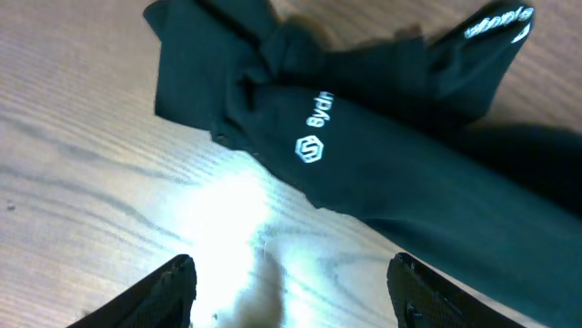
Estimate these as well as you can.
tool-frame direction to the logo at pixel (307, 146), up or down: Down.
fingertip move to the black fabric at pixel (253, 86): Left by 3.7 cm, up by 1.6 cm, forward by 21.0 cm.
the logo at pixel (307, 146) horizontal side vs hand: Right.
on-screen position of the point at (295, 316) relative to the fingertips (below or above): Below.
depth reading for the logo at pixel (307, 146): 25.5 cm.
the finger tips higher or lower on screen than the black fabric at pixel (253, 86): Lower.
